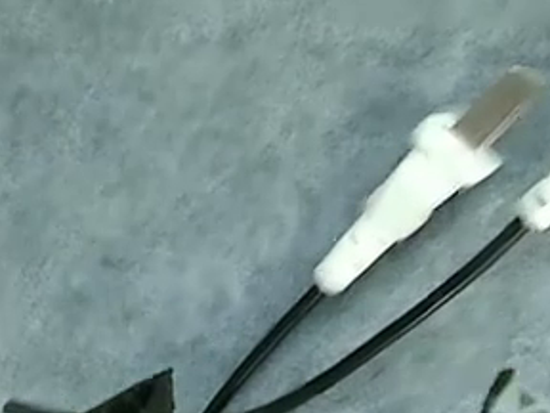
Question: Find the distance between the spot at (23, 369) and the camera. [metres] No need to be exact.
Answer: Approximately 0.20 m.

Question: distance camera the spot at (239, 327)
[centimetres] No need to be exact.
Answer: Approximately 18 cm.

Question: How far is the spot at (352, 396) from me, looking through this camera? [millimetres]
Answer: Around 180 mm.

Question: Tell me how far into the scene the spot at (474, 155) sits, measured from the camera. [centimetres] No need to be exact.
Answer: Estimated at 15 cm.

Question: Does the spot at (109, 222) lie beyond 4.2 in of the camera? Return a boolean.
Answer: true

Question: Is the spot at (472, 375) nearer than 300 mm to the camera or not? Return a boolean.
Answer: true

